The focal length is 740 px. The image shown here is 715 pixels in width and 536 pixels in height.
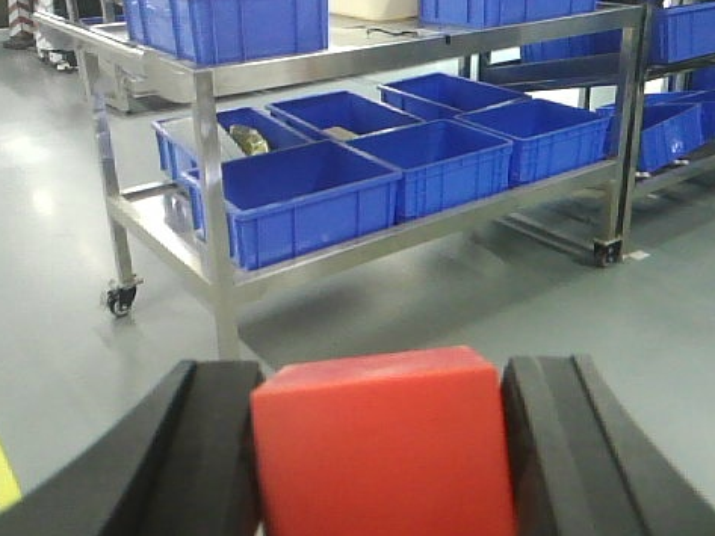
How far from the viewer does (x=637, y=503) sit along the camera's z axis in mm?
78

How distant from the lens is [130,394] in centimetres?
195.0

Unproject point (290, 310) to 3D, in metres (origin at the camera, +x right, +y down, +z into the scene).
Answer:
(-0.206, 0.131, 2.344)

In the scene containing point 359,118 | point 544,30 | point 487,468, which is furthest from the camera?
point 359,118

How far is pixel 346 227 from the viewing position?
6.041 feet

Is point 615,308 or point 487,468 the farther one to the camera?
point 615,308

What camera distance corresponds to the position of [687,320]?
2210 mm

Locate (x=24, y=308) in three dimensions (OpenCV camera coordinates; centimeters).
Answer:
(-104.6, 12.6, 242.2)

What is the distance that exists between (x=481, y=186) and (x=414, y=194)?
9.85 inches

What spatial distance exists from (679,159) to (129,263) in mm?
2018

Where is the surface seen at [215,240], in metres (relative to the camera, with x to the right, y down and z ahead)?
(-0.299, -0.058, 1.586)

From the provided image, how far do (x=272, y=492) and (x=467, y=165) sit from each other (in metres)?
1.98

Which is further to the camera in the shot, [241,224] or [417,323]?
[417,323]

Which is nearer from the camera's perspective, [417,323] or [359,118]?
[417,323]

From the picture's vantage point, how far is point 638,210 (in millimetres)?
2994

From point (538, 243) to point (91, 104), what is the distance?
5.231 feet

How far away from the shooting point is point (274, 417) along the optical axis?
94 millimetres

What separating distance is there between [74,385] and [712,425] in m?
1.60

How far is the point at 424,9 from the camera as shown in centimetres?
211.1

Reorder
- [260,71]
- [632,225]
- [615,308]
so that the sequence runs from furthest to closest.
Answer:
[632,225], [615,308], [260,71]

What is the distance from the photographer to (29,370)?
2098 millimetres

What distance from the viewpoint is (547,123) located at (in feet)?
8.32

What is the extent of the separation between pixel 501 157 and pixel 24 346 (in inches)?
57.88
